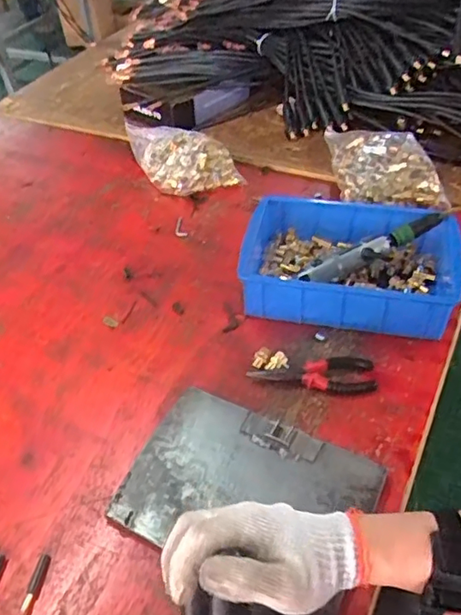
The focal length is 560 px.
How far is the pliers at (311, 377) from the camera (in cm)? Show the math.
Edges: (247, 371), (372, 370)
Physical span across the line of sight: about 16.2 cm
Span in pixels = sqrt((372 - 247)^2 + (371 - 370)^2) = 125 px
Depth = focal length * physical span / span in pixels = 560 * 16.2 / 125 = 72.6 cm
